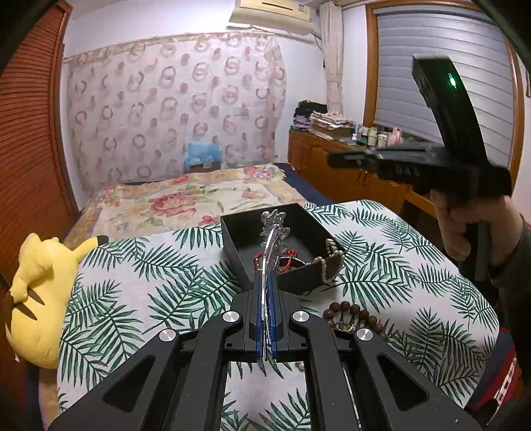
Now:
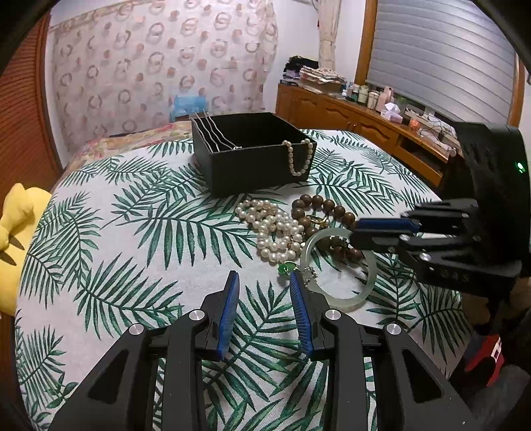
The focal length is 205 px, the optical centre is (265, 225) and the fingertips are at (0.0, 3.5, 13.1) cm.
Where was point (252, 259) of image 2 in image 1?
[291, 370]
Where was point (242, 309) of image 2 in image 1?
[285, 409]
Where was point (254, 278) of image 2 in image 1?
[294, 385]
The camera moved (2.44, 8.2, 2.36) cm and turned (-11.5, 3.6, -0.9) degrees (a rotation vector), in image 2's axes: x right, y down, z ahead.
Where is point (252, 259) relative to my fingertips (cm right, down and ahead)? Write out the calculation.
Match in image 1: (291, 370)
Lens distortion: too large to triangulate
Depth by eye ≈ 17.1 cm
Right of the camera = (x - centre x) · depth / focal length = (252 - 265) · 17.1 / 205 = -1.1 cm
Down from the camera = (y - centre y) · depth / focal length = (259 - 225) · 17.1 / 205 = 2.8 cm
From the fingertips = (right, down, depth) - fingertips = (-1.1, 2.8, 17.1) - (0.0, 3.5, 13.1) = (-1.1, -0.7, 4.0) cm
Is that point where the fingertips would close? no
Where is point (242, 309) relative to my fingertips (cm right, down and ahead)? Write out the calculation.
Match in image 1: (285, 409)
Lens distortion: too large to triangulate
Depth by eye ≈ 14.0 cm
Right of the camera ≈ -1.7 cm
Down from the camera ≈ 6.1 cm
From the fingertips = (right, down, depth) - fingertips = (-1.7, 6.1, 14.0) - (0.0, 3.5, 13.1) = (-1.7, 2.6, 0.9) cm
Is that point where the fingertips would close? no
